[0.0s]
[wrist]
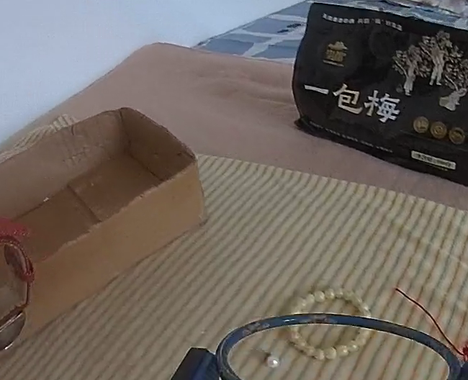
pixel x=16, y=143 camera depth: 591 millimetres.
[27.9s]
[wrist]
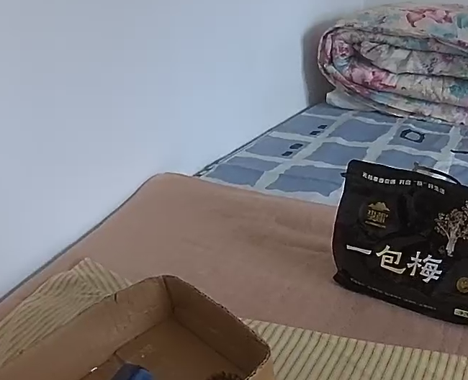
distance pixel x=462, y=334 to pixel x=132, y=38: 648 millimetres.
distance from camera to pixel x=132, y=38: 697 millimetres.
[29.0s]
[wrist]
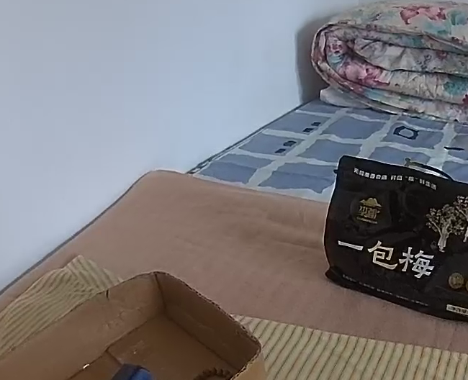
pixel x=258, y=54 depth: 1060 millimetres.
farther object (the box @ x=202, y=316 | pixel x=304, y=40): Pixel x=304, y=40.
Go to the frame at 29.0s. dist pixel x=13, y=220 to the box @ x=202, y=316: 340 millimetres.
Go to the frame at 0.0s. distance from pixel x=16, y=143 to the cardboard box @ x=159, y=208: 363 millimetres.
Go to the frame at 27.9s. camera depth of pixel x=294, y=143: 1027 millimetres.
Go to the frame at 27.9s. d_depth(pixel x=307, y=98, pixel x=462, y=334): 887 millimetres.
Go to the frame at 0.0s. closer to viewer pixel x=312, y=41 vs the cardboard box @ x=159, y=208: The cardboard box @ x=159, y=208.
